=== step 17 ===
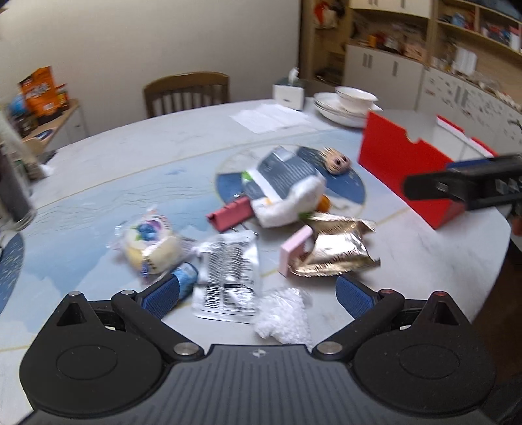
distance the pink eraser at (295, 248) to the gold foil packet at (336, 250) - 4.2cm
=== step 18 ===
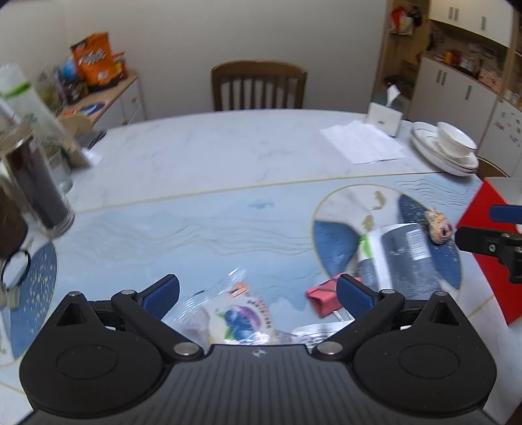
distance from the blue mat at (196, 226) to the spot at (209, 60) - 101.3cm
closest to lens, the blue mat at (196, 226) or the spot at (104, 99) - the blue mat at (196, 226)
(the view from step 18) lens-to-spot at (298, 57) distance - 103.6cm
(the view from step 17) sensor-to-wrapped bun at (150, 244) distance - 22.8cm
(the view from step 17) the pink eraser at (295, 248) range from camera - 23.3cm
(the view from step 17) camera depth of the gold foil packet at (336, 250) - 23.4cm
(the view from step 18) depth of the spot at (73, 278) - 24.3cm
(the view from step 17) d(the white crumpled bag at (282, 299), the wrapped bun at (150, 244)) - 13.9cm
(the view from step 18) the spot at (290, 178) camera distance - 38.9cm
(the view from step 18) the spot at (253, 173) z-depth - 39.7cm
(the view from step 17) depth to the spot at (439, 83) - 138.8cm
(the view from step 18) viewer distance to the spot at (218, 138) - 47.9cm
